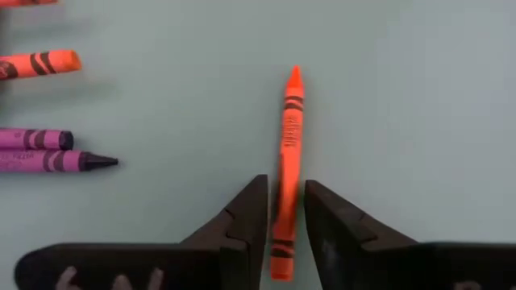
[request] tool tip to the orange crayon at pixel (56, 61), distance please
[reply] Close to 9.9 centimetres.
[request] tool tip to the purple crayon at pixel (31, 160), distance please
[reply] Close to 9.4 centimetres.
